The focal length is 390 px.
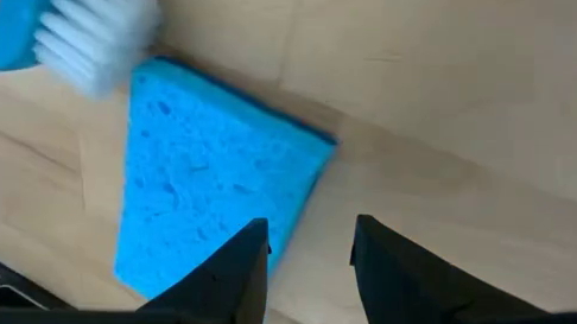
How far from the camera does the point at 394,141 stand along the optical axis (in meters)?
0.112

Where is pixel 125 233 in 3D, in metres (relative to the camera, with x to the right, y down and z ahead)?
(-0.068, 0.029, 0.154)

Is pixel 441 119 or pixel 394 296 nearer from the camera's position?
pixel 394 296

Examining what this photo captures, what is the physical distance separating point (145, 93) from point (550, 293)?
135 millimetres

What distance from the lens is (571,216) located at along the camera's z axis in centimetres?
10.3

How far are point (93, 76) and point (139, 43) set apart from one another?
1.6 centimetres

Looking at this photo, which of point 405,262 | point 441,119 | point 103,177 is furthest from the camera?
point 103,177

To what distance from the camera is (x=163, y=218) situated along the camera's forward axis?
140mm

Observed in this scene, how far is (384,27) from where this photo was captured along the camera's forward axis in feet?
0.325

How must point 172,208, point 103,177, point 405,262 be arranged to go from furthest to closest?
point 103,177 → point 172,208 → point 405,262

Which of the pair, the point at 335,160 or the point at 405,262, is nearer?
the point at 405,262

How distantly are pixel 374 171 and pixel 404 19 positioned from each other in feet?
0.146

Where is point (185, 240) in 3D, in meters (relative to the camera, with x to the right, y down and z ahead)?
(-0.039, 0.029, 0.141)

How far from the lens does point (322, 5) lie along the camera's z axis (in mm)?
102

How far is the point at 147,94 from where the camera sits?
114mm

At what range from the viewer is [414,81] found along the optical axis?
0.335 ft

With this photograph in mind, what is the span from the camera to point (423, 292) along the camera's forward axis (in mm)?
66

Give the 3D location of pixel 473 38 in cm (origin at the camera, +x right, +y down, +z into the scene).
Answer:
(4.4, -2.9, 9.3)

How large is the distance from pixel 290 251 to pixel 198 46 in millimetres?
82

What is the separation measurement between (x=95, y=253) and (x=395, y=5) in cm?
19.5

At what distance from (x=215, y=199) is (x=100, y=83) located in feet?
0.162

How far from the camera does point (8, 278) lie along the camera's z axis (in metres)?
0.239

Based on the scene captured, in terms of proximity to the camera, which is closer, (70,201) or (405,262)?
(405,262)
